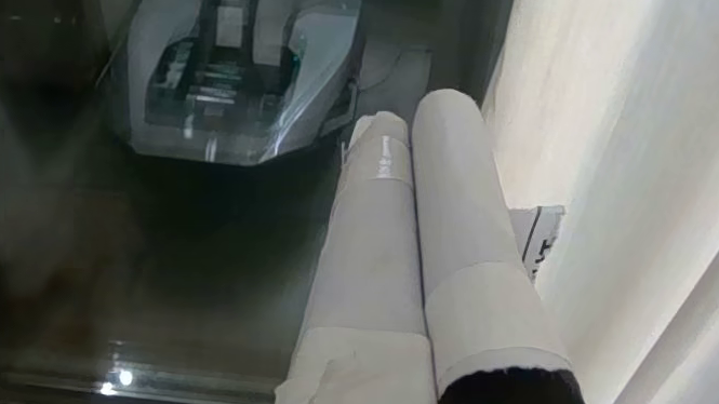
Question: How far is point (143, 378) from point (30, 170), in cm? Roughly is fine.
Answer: Somewhere around 48 centimeters.

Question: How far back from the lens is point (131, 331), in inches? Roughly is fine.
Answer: 41 inches, roughly.

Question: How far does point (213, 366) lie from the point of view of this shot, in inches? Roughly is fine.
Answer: Close to 44 inches.

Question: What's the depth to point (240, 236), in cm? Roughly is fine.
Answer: Looks like 87 centimeters.

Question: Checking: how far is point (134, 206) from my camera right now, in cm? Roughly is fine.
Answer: Point (134, 206) sits about 85 centimeters away.

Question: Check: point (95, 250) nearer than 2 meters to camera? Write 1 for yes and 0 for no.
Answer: 1

